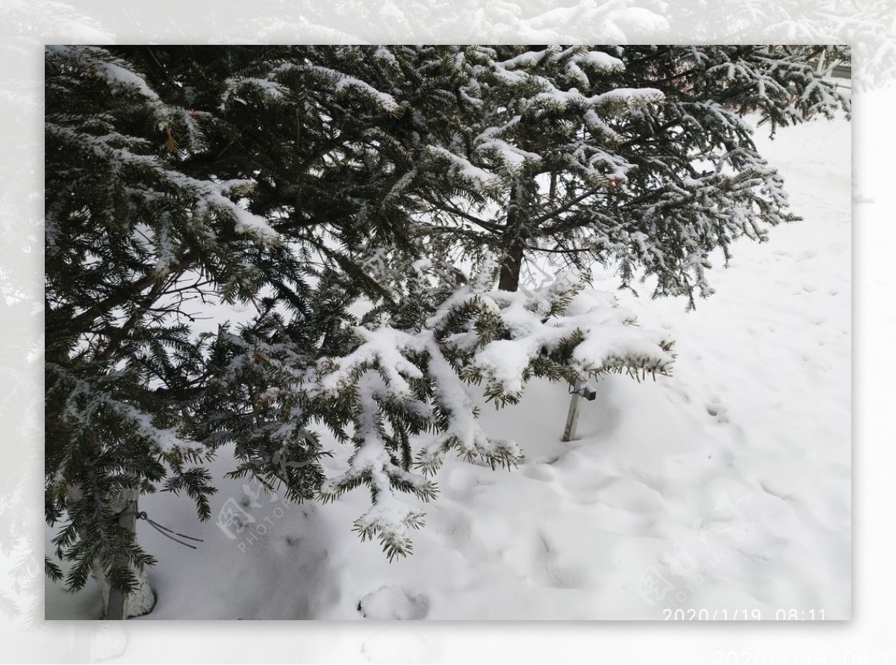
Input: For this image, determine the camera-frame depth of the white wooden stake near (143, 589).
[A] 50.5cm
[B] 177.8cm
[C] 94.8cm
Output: [B] 177.8cm
